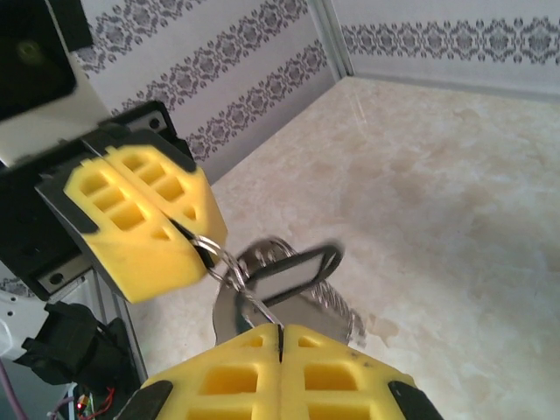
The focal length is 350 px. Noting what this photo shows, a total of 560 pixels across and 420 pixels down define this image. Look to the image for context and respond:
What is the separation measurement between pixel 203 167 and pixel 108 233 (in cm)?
71.8

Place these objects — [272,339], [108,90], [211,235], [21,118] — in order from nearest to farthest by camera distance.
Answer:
[272,339] → [211,235] → [21,118] → [108,90]

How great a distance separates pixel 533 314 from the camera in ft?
1.101

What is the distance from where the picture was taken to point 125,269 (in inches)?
4.73

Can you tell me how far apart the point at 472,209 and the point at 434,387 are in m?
0.231

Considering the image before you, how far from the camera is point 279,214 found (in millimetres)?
608

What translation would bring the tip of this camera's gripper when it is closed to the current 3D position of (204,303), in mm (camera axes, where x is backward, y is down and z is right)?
(-449, 106, -120)

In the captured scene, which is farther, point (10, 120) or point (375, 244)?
point (375, 244)

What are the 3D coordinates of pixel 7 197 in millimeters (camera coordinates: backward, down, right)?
(-136, -7, -109)

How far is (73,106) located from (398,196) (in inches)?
17.81

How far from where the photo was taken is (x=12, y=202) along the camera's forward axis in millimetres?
138

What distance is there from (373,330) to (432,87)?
52.7cm

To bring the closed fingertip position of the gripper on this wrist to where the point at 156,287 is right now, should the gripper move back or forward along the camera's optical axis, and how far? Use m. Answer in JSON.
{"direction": "forward", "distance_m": 0.032}

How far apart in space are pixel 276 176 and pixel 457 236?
36.7 cm

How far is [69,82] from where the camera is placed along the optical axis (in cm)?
14.9

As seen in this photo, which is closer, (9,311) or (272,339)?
(272,339)

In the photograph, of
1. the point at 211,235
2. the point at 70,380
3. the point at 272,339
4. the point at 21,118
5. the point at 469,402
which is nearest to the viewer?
the point at 272,339

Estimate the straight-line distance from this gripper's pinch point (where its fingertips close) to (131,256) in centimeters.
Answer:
6.0

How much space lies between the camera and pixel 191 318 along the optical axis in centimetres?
53.2

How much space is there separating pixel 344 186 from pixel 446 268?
22.7 centimetres

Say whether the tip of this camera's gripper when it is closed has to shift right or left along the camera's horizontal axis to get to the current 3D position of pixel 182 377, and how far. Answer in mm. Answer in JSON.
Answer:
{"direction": "left", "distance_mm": 19}

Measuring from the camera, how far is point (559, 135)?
463mm

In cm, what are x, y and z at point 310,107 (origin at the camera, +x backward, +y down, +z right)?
(-83.3, -25.8, 7.3)

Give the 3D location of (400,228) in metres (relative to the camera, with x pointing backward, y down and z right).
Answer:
(-0.476, 0.021, 0.166)

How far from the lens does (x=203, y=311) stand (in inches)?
20.92

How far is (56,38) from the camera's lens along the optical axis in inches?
5.29

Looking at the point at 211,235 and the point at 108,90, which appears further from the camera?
the point at 108,90
